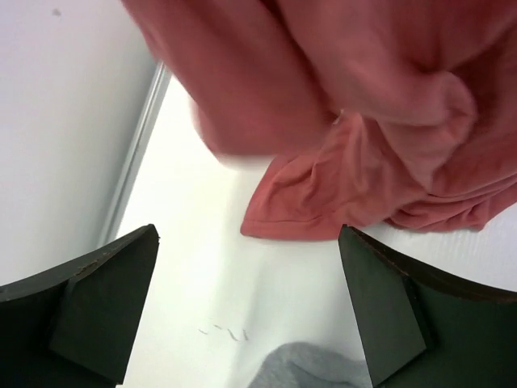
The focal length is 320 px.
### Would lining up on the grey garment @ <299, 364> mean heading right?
Yes

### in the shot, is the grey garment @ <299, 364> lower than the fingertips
Yes

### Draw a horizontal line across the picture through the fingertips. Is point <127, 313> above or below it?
Below

